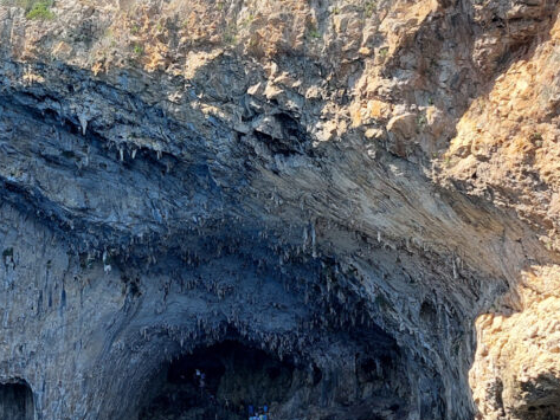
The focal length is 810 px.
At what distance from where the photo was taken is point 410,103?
2630cm

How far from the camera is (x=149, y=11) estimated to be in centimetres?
2949

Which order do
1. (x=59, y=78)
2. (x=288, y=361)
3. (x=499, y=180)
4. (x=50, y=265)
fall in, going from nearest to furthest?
(x=499, y=180)
(x=59, y=78)
(x=50, y=265)
(x=288, y=361)

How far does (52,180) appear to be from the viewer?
32240 mm

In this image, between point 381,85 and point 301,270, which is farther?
point 301,270

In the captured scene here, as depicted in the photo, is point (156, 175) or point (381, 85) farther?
point (156, 175)

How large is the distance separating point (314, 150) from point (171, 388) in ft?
75.7

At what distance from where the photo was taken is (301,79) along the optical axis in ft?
91.0

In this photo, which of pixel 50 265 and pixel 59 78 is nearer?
pixel 59 78

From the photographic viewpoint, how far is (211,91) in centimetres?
2871

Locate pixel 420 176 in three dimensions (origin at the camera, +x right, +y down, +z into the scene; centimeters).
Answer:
(466, -109, 2691)

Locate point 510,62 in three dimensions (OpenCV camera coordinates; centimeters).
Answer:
(708, -454, 2508)

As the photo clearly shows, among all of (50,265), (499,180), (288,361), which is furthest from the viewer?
(288,361)

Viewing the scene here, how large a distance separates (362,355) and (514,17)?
72.0ft

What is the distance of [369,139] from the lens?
1056 inches

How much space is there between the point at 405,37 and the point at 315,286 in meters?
14.6

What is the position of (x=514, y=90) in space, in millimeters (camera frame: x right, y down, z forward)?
(7087, -3612, 24691)

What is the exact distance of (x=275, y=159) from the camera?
2917 cm

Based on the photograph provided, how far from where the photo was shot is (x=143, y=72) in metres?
29.1

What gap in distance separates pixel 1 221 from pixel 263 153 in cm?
1257

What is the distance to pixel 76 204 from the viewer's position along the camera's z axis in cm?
3263

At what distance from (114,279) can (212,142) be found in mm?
10103

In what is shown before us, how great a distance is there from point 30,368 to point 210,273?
9212 millimetres
